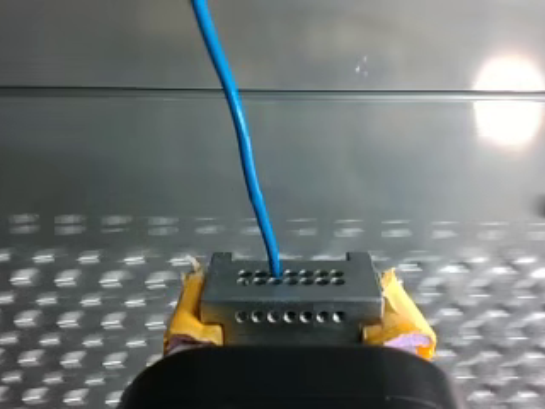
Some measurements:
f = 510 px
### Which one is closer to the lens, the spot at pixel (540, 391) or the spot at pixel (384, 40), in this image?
The spot at pixel (384, 40).

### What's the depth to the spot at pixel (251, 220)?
Approx. 22 centimeters.

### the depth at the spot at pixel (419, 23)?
Approx. 19 centimeters.

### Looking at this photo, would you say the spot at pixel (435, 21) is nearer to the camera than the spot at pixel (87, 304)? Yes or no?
Yes.

